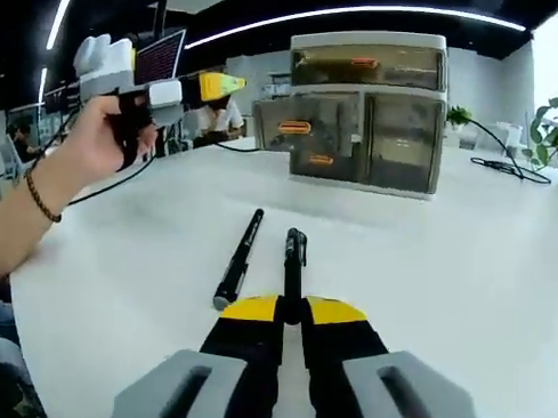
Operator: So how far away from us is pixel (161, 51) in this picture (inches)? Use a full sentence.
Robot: The depth of pixel (161, 51) is 21.7 in.
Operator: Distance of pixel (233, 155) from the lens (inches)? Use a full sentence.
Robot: Looking through the camera, pixel (233, 155) is about 23.2 in away.
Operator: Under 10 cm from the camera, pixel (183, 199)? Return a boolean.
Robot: False
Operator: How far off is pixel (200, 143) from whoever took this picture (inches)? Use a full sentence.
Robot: The distance from the camera to pixel (200, 143) is 84.2 in.
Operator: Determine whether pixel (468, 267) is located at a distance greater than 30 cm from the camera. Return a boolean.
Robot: False
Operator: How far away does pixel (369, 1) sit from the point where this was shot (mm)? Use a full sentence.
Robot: Looking through the camera, pixel (369, 1) is about 2563 mm away.
